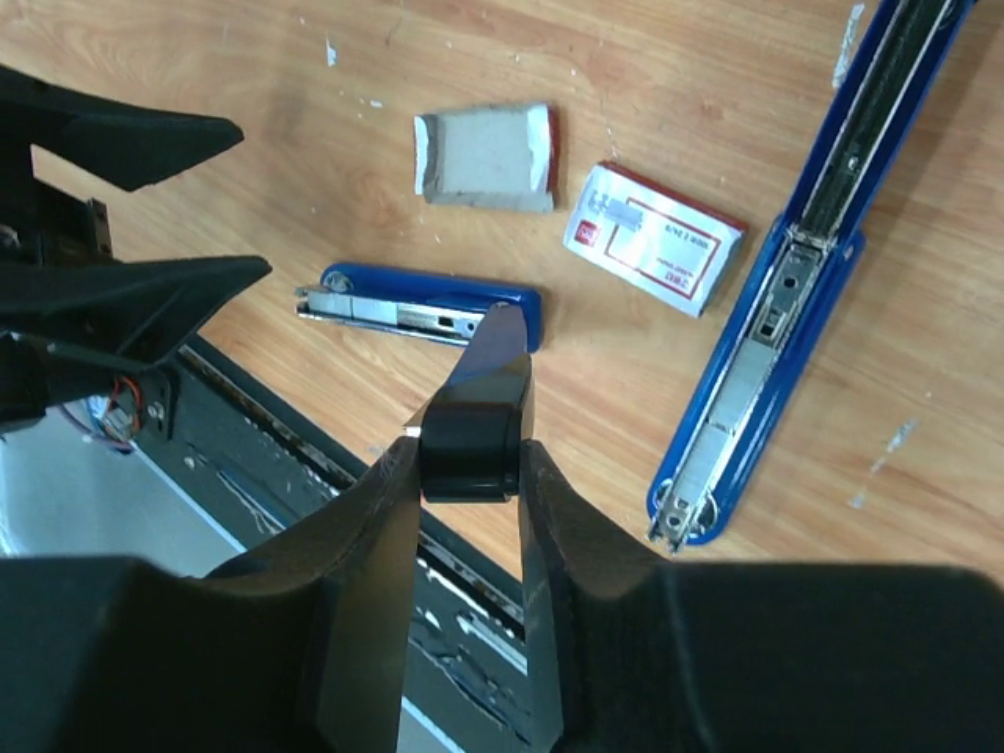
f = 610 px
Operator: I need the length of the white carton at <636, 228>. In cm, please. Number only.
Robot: 6.6
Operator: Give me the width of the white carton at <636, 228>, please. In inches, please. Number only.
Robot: 1.5
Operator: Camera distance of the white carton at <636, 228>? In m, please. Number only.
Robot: 0.253
